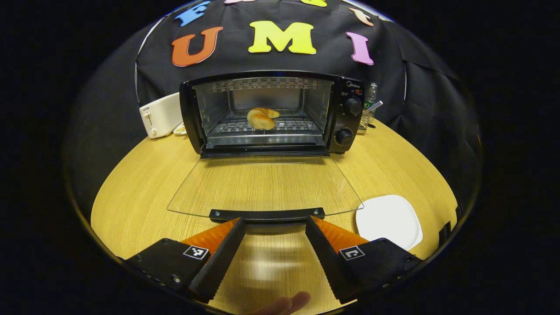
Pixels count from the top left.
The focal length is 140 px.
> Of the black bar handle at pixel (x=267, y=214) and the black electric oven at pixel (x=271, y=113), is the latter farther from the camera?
yes
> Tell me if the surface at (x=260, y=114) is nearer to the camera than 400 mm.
yes
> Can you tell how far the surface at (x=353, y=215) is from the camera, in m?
0.169
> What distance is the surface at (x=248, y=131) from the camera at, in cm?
28.6
